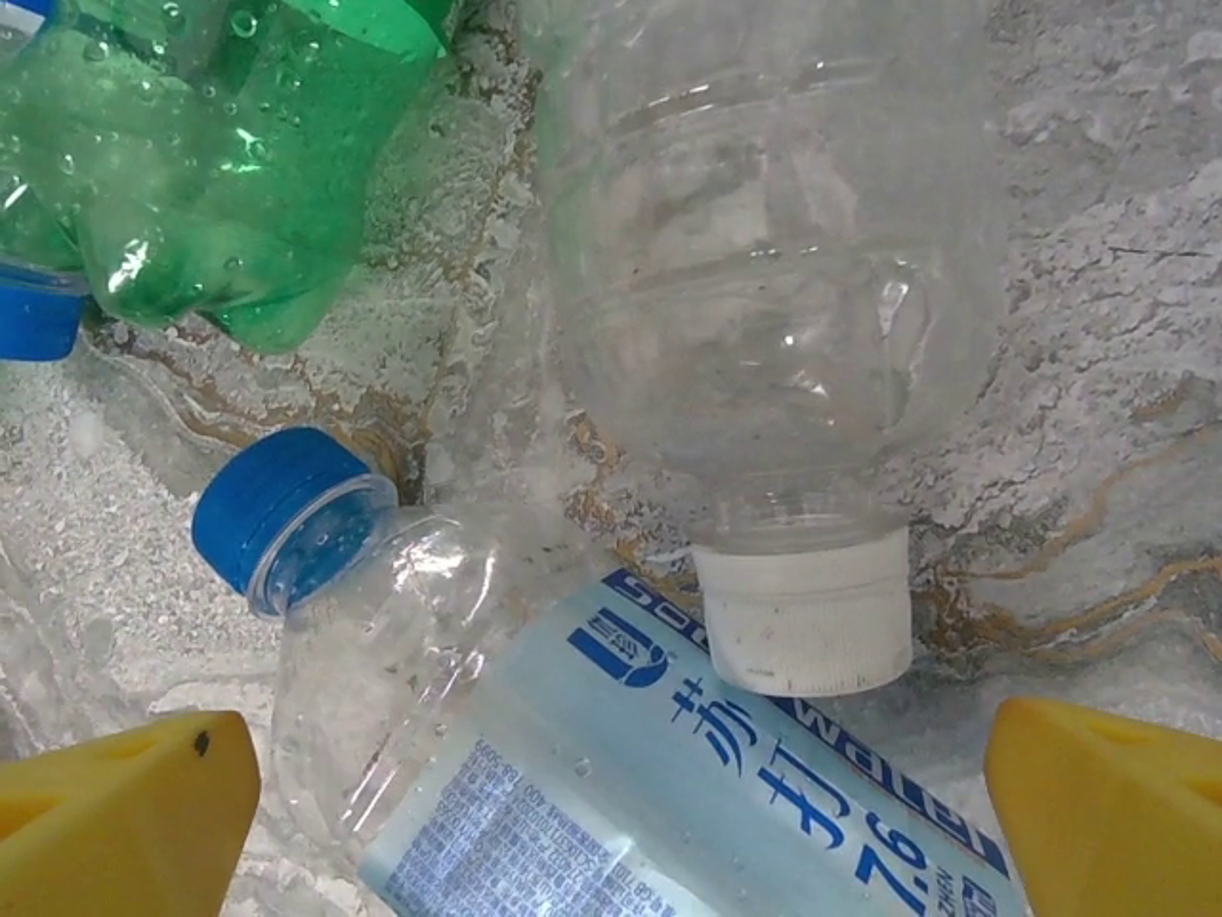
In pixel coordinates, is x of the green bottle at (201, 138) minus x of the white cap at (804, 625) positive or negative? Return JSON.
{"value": "negative"}
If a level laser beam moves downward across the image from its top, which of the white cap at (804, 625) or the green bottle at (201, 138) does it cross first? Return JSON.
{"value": "the green bottle"}
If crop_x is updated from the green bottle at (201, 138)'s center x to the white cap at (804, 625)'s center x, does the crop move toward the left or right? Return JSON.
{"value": "right"}
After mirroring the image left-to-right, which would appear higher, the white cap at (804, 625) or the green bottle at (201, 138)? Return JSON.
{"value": "the green bottle"}
